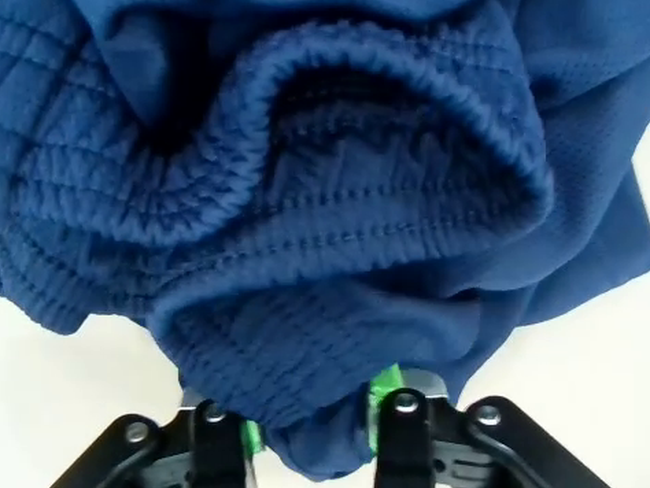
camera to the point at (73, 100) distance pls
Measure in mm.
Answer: 88
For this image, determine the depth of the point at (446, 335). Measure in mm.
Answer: 120
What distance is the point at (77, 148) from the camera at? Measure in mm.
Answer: 88
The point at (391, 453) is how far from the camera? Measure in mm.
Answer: 93
